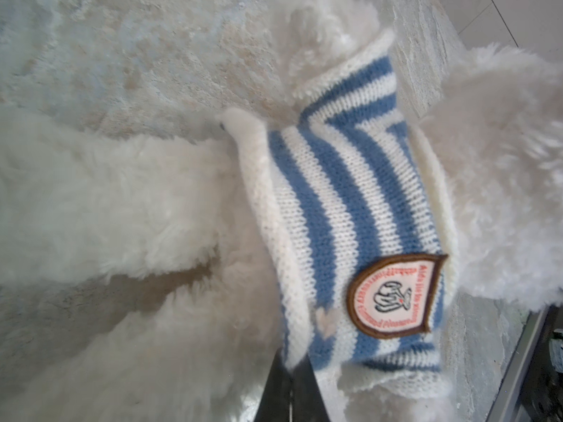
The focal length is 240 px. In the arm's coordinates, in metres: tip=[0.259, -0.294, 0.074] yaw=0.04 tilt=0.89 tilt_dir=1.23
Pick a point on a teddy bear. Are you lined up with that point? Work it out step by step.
Teddy bear: pixel (515, 173)
Where the gripper would land, going straight down: (244, 342)
Gap right in the image ≈ 0.065 m
Gap up in the image ≈ 0.061 m
Image right, in the arm's axes = (cos(yaw), sin(yaw)) = (cos(0.04), sin(0.04)) = (0.999, 0.040)
Image up, in the arm's axes = (-sin(yaw), cos(yaw)) = (-0.040, 0.999)
Move = gap right × image right + gap up × image up = 0.065 × (0.999, 0.040) + 0.061 × (-0.040, 0.999) = (0.062, 0.064) m
New position = tip + move = (0.259, -0.294) + (0.062, 0.064) = (0.321, -0.230) m
Distance to move = √(0.062² + 0.064²) = 0.089 m
Lined up (within 0.02 m)? 0.089 ≥ 0.02, so no
